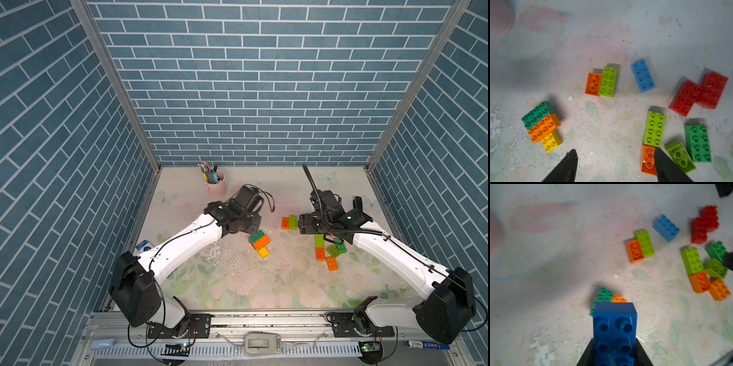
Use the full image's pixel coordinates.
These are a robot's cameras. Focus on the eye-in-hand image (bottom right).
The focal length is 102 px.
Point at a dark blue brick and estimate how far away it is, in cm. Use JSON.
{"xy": [614, 325], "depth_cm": 7.2}
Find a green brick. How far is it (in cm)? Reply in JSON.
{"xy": [604, 295], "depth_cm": 22.2}
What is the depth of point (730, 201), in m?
0.319
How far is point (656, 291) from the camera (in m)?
0.272
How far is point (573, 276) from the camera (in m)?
0.260
